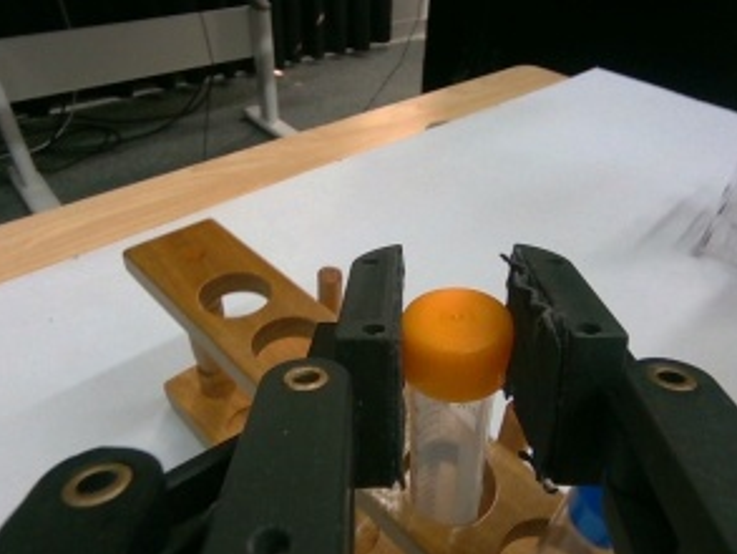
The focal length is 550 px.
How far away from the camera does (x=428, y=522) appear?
11.5cm

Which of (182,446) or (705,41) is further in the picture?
(705,41)

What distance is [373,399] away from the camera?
79mm

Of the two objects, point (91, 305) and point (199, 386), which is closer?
point (199, 386)

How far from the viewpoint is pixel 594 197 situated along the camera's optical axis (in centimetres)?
40.4

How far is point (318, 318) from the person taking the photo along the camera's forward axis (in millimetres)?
172

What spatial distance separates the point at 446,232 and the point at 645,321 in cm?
13.4

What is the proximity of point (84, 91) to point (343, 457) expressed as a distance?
2272 mm

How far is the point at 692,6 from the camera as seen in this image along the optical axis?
0.99 metres

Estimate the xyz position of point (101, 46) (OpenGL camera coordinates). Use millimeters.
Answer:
(-713, 618, -1507)

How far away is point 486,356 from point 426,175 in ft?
1.15

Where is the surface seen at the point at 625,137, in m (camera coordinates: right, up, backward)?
(0.239, 0.130, -0.492)

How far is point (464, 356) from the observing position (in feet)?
0.28

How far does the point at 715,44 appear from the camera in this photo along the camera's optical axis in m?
0.98

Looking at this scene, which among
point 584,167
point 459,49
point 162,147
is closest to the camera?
point 584,167

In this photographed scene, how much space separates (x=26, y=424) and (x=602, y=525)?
241mm

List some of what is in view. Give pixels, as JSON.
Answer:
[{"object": "orange-capped clear tube", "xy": [451, 399]}]

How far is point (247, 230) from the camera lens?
1.179 feet
